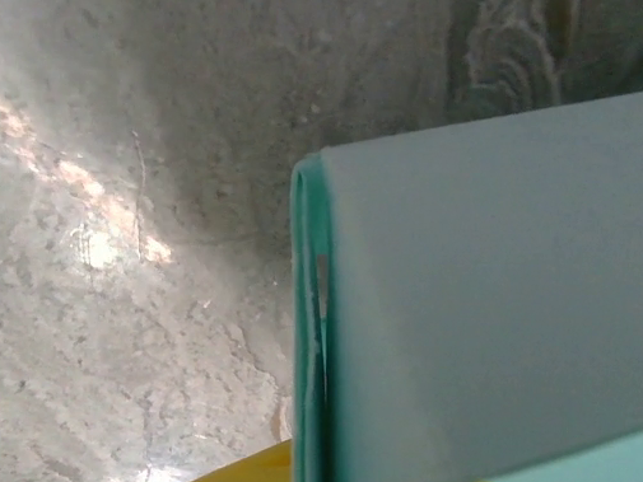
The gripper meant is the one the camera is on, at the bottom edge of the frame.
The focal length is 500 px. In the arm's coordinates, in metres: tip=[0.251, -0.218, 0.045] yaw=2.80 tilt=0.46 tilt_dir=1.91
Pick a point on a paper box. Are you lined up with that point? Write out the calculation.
Paper box: pixel (521, 286)
Where the gripper would land: (288, 334)
Offset right in the image: about 0.018 m
Offset up in the image: about 0.053 m
Image right, in the arm's axes = (cos(yaw), sin(yaw)) = (cos(2.80), sin(2.80)) = (-0.942, 0.335)
Image up, in the arm's axes = (-sin(yaw), cos(yaw)) = (-0.335, -0.942)
Move = offset right * image right + offset up * image up = 0.018 * (-0.942, 0.335) + 0.053 * (-0.335, -0.942) = (-0.035, -0.044) m
Goal = tip + move = (0.251, -0.218) + (-0.035, -0.044) = (0.216, -0.262) m
Distance to move = sqrt((-0.035)^2 + (-0.044)^2) = 0.056 m
Lined up (within 0.02 m)? 0.056 >= 0.02, so no
